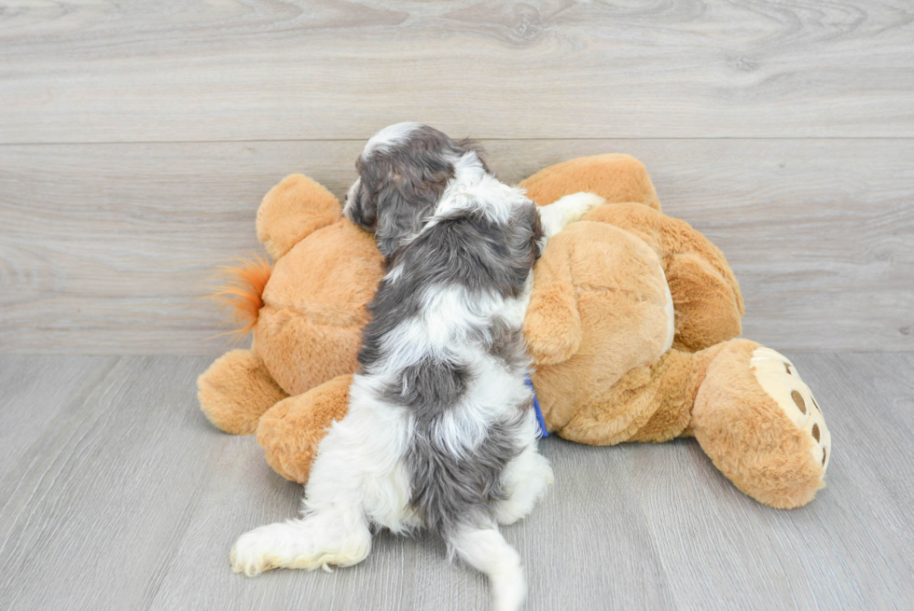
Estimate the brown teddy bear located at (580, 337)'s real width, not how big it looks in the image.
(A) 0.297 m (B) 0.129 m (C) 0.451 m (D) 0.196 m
D

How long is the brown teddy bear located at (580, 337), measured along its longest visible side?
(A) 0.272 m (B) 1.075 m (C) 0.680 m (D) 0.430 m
D

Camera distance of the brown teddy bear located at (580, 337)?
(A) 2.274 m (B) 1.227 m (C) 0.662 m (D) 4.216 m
C

